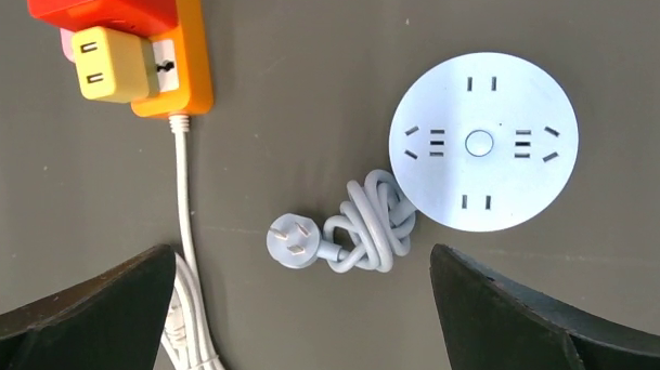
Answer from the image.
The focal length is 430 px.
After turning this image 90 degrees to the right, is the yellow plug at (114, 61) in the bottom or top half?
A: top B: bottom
A
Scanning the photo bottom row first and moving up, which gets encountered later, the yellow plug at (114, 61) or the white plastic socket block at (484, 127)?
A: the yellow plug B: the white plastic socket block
A
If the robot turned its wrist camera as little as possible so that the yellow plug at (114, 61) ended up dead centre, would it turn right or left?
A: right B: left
B
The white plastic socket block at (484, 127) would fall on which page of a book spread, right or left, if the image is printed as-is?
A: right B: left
A
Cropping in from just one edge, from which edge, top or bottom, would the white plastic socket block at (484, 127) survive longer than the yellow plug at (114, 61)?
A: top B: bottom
A
